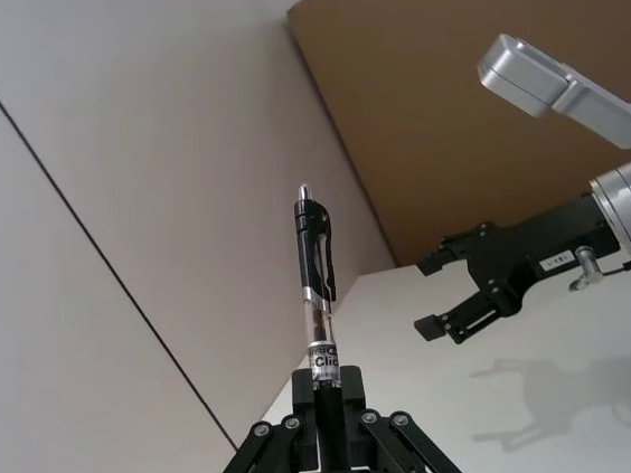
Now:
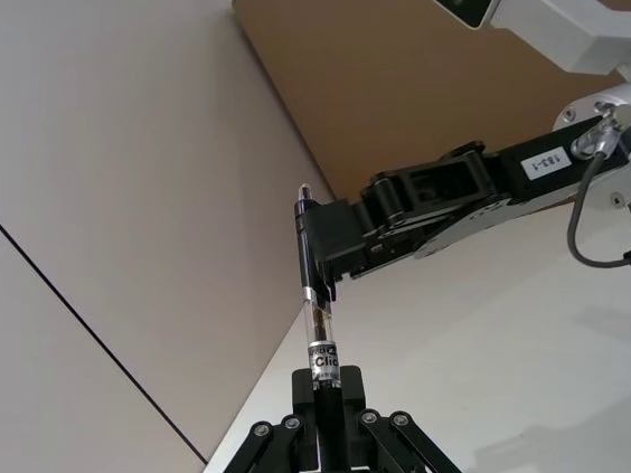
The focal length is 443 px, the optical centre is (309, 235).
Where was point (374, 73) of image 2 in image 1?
[421, 87]
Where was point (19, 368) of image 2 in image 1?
[78, 341]
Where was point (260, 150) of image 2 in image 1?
[304, 155]
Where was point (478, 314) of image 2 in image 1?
[514, 328]
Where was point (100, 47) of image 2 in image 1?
[166, 48]
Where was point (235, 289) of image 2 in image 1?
[274, 286]
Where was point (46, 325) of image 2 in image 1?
[104, 304]
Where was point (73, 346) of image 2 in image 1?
[126, 325]
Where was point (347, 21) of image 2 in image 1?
[398, 36]
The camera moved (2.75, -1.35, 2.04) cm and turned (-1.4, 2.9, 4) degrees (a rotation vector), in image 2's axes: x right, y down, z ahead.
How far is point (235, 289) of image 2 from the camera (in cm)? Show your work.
Match in image 1: (274, 286)
Lens distortion: small
With the camera's turn undone = (274, 286) rotated by (1.4, -2.9, -4) degrees = (255, 278)
Disparity in x = 255 - 235 = 20 px
Pixels from centre = 255 - 309 = -54 px
Depth = (focal length · move right - pixels from centre · move ahead) / disparity = (443 · 2.75 - (-54) · 2.04) / 20 = (1218.25 - (-110.16)) / 20 = 1328.41 / 20 = 66.4 cm
